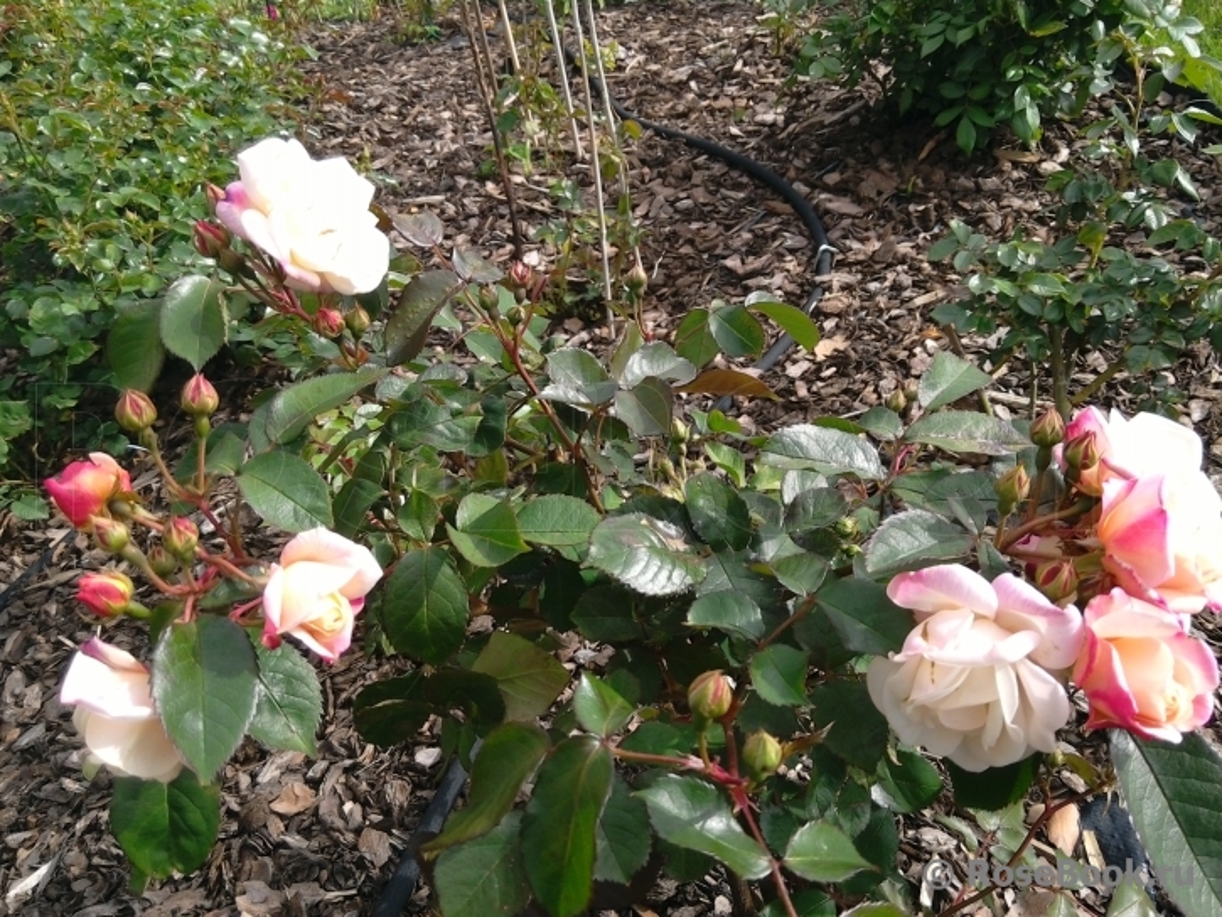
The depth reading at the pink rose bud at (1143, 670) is 42.9 cm.
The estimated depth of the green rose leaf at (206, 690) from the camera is 45.7 cm.
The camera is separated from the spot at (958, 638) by 43.2 cm.
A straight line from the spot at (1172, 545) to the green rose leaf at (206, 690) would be 32.2 cm long.
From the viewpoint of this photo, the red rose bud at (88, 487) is 49.1 cm away.
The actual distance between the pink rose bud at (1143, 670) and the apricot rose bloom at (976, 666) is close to 5.2 cm.
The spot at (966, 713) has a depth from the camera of 44.9 cm.
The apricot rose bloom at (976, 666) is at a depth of 43.5 cm.
